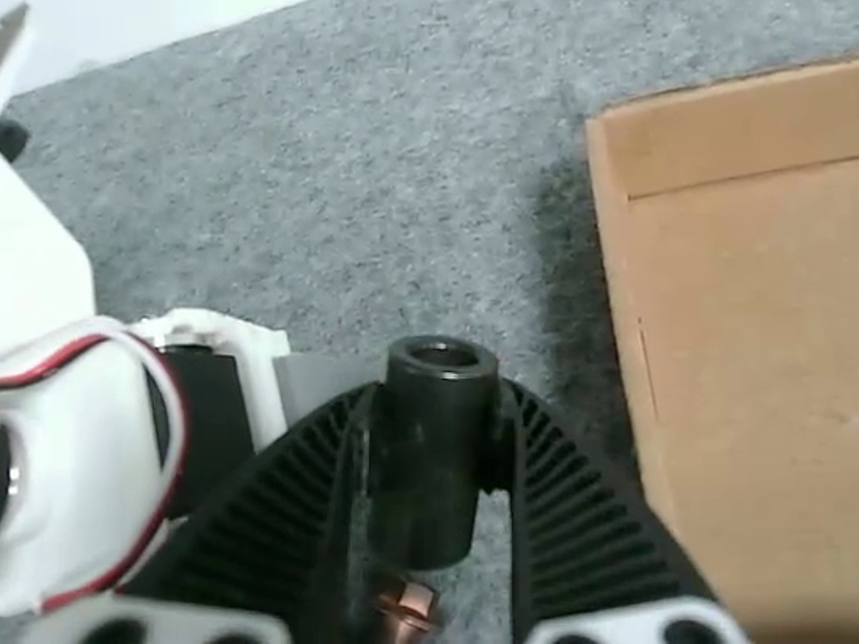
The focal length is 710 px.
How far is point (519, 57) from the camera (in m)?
0.311
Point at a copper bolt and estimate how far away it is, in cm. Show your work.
Pixel: (409, 611)
Edges: (382, 612), (434, 612)
Size in the image = 434 - 382 = 52 px
Actual size ~ 1.3 cm
Distance = focal length * actual size / size in the image = 710 * 1.3 / 52 = 17.8 cm
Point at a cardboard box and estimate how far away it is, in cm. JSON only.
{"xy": [774, 208], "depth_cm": 23.1}
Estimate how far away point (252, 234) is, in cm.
28.6
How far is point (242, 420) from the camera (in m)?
0.144
